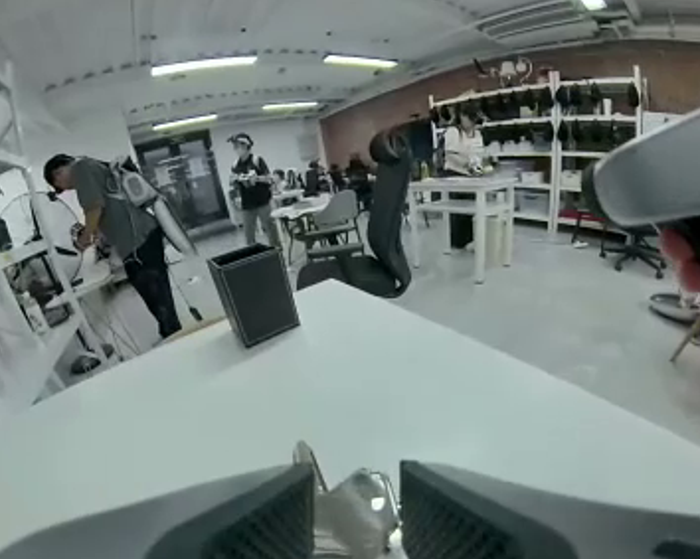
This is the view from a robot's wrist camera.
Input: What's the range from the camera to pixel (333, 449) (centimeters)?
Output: 22.7cm
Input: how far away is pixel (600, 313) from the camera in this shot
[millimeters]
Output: 1730mm
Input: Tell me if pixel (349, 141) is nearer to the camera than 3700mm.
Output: no
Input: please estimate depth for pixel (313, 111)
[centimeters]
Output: 563.8cm
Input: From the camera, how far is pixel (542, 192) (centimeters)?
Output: 353.2cm
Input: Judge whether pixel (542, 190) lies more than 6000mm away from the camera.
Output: no
